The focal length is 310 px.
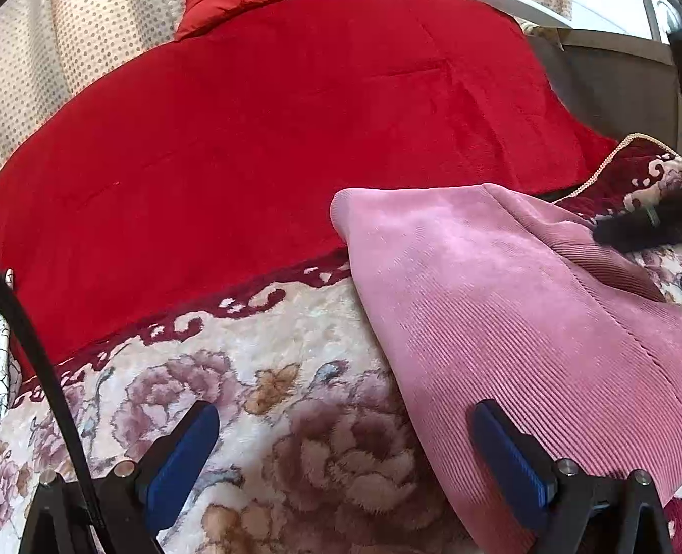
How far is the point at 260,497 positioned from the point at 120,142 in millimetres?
575

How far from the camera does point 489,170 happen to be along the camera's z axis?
16.89 inches

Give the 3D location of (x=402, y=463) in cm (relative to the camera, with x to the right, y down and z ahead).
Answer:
(3.3, 9.9, 14.1)

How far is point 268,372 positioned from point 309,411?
0.185ft

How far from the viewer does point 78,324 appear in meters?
0.44

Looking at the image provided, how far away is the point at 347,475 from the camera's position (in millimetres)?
144

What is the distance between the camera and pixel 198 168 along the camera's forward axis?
1.431 ft

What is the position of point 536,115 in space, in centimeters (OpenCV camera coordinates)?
(37.5, -32.8, 45.4)

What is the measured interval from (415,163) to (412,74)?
0.17 metres

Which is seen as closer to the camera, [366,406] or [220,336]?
[366,406]

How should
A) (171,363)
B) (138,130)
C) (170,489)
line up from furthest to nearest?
(138,130)
(171,363)
(170,489)

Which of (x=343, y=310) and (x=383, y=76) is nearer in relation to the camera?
(x=343, y=310)

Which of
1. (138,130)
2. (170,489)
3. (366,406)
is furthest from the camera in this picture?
(138,130)

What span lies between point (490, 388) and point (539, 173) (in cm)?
49.2

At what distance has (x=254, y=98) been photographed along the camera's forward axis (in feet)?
1.39

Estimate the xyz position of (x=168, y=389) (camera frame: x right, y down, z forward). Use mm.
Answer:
(-154, 95, 230)

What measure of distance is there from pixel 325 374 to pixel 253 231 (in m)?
0.31

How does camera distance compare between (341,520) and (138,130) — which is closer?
(341,520)

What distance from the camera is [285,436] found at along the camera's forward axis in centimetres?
17.7

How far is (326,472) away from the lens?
0.490ft

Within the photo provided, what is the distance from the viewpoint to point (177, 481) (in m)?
0.07

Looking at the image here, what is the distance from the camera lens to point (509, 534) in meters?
0.06
